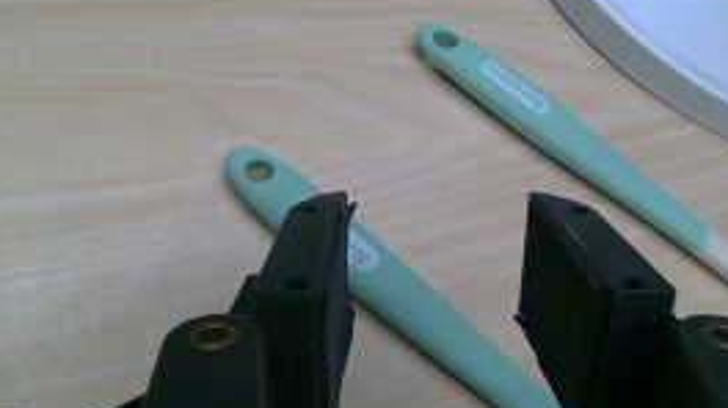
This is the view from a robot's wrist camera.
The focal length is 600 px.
Please estimate the real-world length of the teal handle at x=500, y=86, taking its longest visible dimension.
A: 15.4 centimetres B: 10.6 centimetres

B

Of the brush handle at x=271, y=186 and the teal handle at x=500, y=86, which one is farther from the camera?
A: the brush handle B: the teal handle

B

